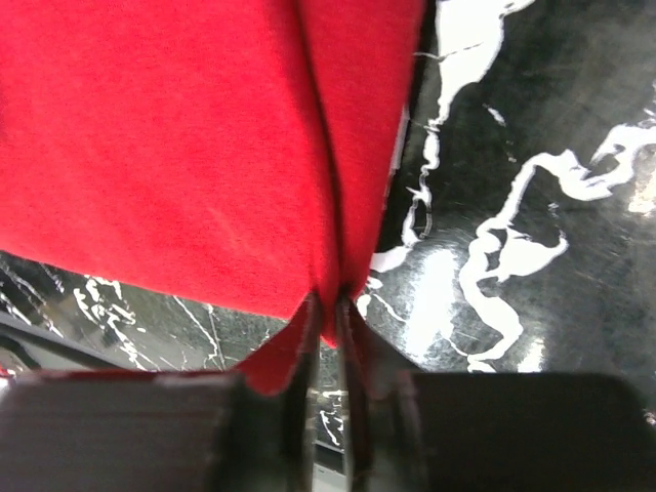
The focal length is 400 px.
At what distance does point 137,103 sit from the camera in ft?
0.39

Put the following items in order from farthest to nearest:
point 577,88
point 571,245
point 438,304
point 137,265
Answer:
point 137,265, point 438,304, point 571,245, point 577,88

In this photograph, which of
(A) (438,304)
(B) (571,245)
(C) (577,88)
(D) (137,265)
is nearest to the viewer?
(C) (577,88)

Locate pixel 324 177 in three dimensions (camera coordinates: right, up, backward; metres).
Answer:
(-0.002, 0.020, -0.113)

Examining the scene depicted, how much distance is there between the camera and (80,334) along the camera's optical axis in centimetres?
29.9

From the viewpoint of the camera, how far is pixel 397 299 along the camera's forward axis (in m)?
0.15

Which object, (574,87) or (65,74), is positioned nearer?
(574,87)

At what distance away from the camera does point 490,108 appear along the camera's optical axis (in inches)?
3.66

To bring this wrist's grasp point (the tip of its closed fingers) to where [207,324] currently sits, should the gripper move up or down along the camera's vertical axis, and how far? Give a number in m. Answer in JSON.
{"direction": "down", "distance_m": 0.020}

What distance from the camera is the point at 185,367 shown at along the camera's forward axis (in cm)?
26.8

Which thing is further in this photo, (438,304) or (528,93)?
(438,304)

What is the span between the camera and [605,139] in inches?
3.48

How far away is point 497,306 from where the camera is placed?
0.13 meters

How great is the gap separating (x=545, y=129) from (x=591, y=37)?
2.0cm

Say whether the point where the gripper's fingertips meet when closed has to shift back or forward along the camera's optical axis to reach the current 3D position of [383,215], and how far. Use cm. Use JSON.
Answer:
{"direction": "back", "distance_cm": 2.4}

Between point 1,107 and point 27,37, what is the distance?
3.7 cm

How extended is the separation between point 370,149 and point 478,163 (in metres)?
0.03

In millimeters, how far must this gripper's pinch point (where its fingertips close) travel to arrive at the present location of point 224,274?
41

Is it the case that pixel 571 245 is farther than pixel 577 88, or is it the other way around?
pixel 571 245

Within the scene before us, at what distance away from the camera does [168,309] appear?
0.22 m

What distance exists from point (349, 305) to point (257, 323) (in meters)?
0.08

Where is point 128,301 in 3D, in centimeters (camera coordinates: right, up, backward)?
(-11.8, -3.0, -23.1)

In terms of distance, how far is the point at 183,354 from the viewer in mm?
252

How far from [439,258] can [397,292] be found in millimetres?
24

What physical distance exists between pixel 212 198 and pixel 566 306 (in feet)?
0.38

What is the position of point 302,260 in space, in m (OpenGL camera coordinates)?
(-0.010, -0.004, -0.136)

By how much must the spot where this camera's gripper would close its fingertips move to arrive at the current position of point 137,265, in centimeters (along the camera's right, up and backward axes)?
(-8.1, 1.3, -2.1)
